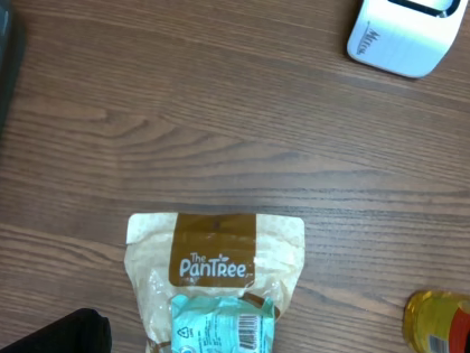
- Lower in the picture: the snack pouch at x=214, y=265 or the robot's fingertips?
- The robot's fingertips.
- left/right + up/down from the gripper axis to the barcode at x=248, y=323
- Left: 23 mm, down: 127 mm.
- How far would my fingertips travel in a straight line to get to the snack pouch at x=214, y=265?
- 208 mm.
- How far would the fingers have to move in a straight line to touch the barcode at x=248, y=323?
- 185 mm.
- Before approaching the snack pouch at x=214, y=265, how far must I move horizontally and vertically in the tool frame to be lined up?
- Left: 54 mm, down: 104 mm.
